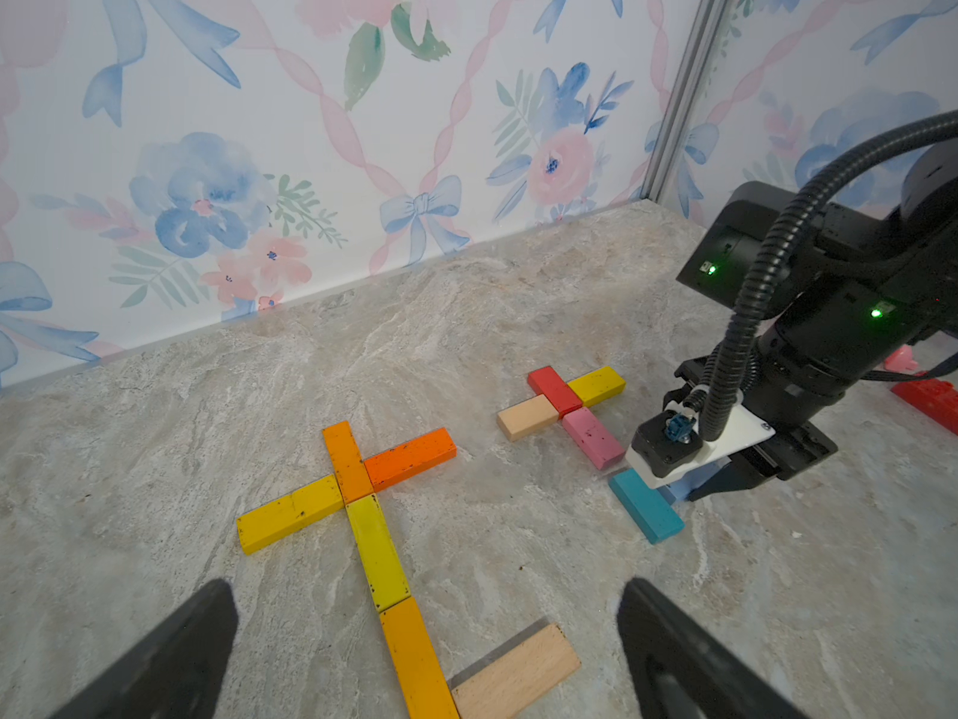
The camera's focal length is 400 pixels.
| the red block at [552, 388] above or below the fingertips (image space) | Above |
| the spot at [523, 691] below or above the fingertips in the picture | Below |
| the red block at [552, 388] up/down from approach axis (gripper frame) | Down by 13.8 centimetres |
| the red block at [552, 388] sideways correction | Right by 13.8 centimetres |
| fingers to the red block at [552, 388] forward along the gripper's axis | 32.7 centimetres |
